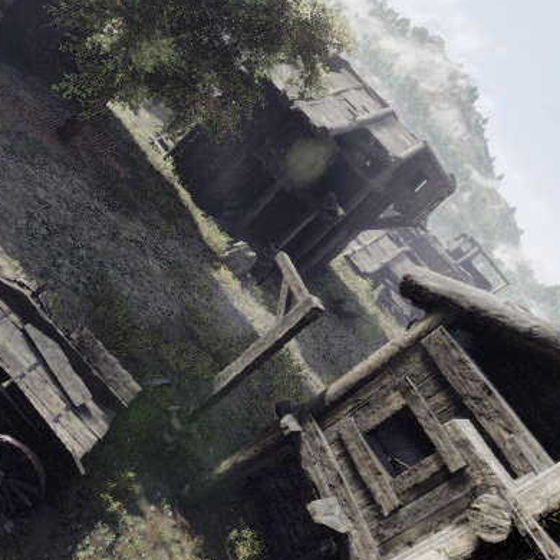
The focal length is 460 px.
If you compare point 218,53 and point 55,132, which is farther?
point 55,132

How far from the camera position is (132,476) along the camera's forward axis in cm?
822

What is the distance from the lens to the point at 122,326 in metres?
10.5

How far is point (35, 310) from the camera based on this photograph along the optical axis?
24.7ft

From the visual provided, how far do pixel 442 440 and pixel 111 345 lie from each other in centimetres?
684

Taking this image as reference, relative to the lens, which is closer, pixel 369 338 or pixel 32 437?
pixel 32 437

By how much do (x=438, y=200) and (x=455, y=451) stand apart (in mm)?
20393

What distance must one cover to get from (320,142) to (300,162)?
4.10 ft

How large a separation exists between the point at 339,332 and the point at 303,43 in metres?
15.5

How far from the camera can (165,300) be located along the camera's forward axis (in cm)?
1351

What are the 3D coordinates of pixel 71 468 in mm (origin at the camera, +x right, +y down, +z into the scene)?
(-2736, 2421, 6361)

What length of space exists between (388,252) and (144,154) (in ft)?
84.2

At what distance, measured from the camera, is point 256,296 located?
19.6 meters

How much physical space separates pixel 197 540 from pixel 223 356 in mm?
5563

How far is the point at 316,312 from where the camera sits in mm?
8011

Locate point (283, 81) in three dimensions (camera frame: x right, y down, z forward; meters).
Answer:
(0.17, -9.09, 19.92)

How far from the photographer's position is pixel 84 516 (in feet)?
24.0

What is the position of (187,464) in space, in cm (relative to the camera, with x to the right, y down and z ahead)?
(-188, 366, 986)

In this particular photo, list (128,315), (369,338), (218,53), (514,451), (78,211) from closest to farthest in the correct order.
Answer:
(514,451)
(128,315)
(78,211)
(218,53)
(369,338)

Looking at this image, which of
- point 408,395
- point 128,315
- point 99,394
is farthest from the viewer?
point 128,315

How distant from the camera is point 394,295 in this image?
38337 mm

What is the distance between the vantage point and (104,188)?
15.1m

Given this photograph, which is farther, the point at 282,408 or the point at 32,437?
the point at 282,408
